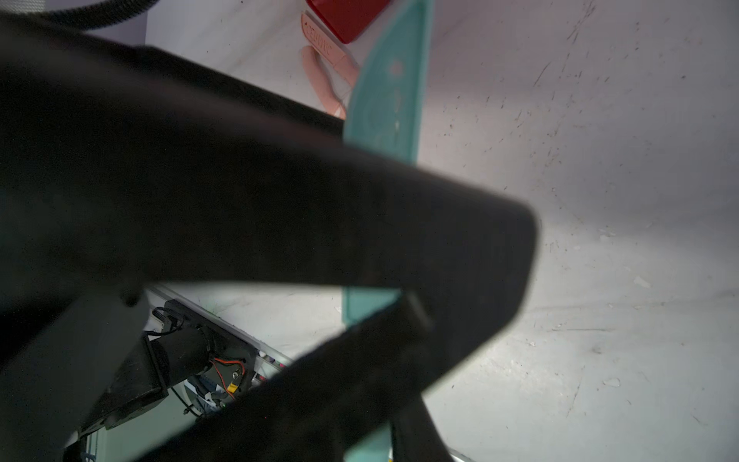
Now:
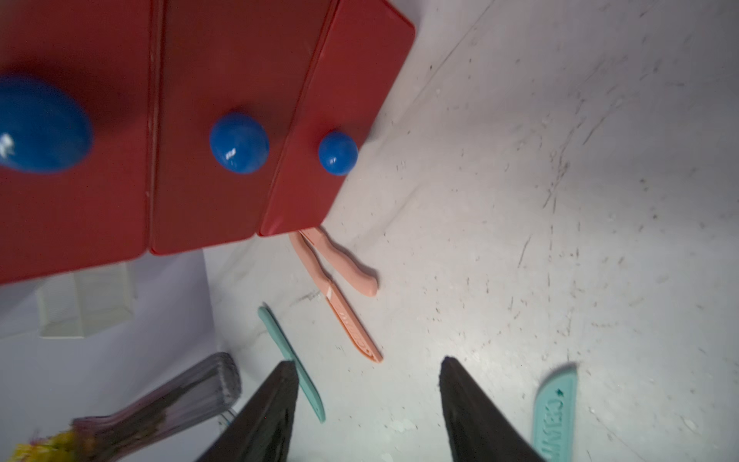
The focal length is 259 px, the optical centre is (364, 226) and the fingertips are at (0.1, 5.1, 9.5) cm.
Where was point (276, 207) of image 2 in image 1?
out of view
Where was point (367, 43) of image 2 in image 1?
out of view
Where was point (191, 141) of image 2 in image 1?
out of view
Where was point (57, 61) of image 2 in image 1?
out of view
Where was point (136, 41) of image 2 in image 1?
out of view
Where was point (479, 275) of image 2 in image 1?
[499, 94]
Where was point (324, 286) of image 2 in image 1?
[332, 105]
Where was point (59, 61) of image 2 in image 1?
out of view
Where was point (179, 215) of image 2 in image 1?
out of view
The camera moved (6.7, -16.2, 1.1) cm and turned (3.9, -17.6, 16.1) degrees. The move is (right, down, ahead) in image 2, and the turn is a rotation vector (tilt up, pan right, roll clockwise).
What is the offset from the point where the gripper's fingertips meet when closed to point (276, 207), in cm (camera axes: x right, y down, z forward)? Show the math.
In image 1: out of view, so can't triangulate
Estimated depth ≈ 22.0 cm
Right of the camera = (x − centre x) × depth / focal length = (276 − 364) × 22.0 / 259 = -7.5 cm
Down from the camera = (y − centre y) × depth / focal length = (207 − 226) × 22.0 / 259 = -1.6 cm
From the fingertips = (right, down, depth) − fingertips = (-7.5, -1.6, 22.0) − (0.1, 5.1, 9.5) = (-7.6, -6.7, 12.5) cm
Between the fingers? no
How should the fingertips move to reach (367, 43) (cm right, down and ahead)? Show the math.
In image 1: out of view, so can't triangulate
Estimated depth ≈ 16.9 cm
Right of the camera ≈ 0.2 cm
Down from the camera ≈ -11.1 cm
From the fingertips = (right, down, depth) − fingertips = (0.2, -11.1, 16.9) − (0.1, 5.1, 9.5) = (0.1, -16.2, 7.4) cm
Between the fingers? no
